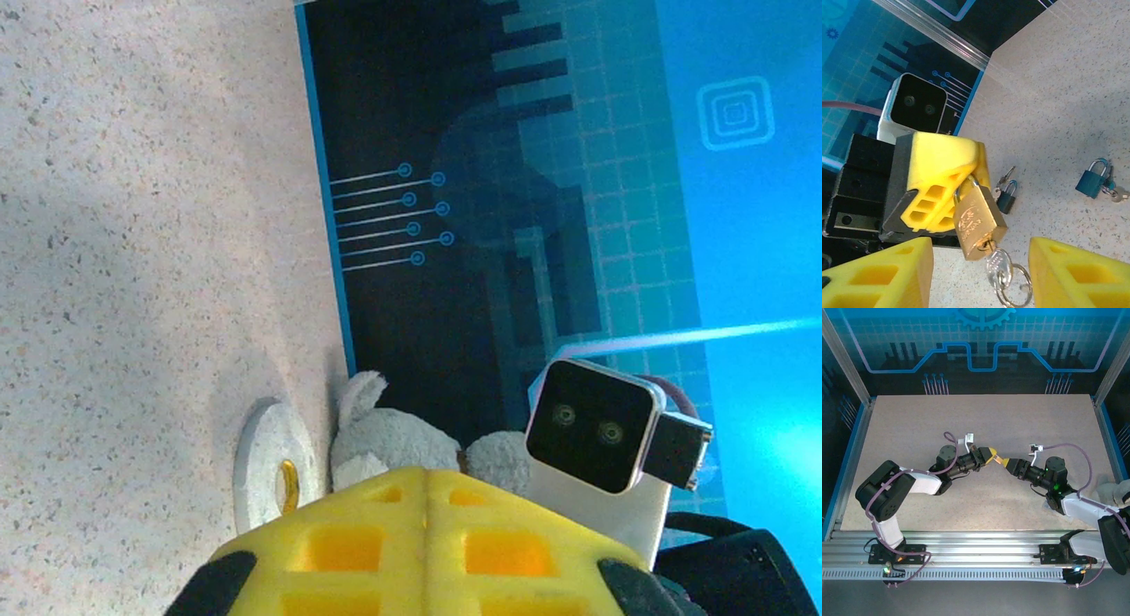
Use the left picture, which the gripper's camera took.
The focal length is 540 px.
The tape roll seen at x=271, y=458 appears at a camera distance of thirty-eight centimetres.
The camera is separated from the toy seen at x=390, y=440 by fifty-one centimetres.
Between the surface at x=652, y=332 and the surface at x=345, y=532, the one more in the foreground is the surface at x=345, y=532.
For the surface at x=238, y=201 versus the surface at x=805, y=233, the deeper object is the surface at x=805, y=233.
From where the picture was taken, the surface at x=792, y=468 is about sixty-one centimetres away.
